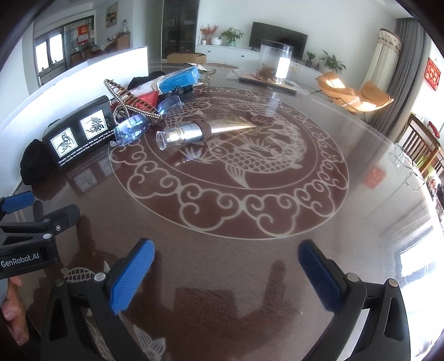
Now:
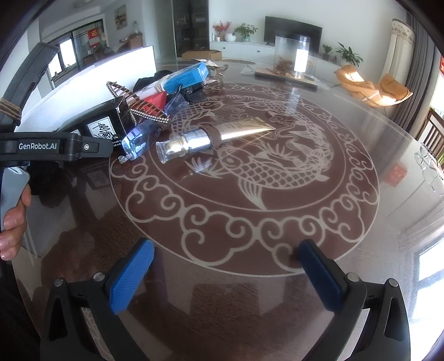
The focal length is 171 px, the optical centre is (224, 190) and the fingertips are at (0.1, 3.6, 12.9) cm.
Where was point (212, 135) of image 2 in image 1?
[204, 128]
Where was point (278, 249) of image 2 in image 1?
[261, 218]
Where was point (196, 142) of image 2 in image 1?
[191, 133]
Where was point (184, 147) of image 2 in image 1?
[181, 137]
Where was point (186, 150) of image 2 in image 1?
[182, 140]
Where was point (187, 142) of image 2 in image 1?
[183, 132]
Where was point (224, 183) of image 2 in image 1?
[214, 167]
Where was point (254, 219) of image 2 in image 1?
[240, 195]
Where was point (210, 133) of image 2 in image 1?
[202, 127]
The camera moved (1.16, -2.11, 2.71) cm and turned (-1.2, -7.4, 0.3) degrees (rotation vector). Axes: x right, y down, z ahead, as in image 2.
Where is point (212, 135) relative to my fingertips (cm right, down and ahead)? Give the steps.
Same point in image 1: (204, 128)
Lens distortion: too large to triangulate
Depth ≈ 15.4 cm
Right of the camera ≈ -1.1 cm
Down from the camera ≈ -5.2 cm
Offset = (right, down, depth) − fingertips = (-1.1, -5.2, 15.4) − (0.1, 3.6, 12.9) = (-1.2, -8.8, 2.5) cm
Between the fingers? no
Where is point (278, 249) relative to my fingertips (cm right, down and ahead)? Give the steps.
Same point in image 1: (261, 218)
Lens distortion: too large to triangulate
Depth ≈ 11.3 cm
Right of the camera ≈ 3.8 cm
Down from the camera ≈ 4.2 cm
Offset = (right, down, depth) − fingertips = (3.8, 4.2, 11.3) − (0.1, 3.6, 12.9) = (3.7, 0.6, -1.6) cm
Between the fingers? maybe
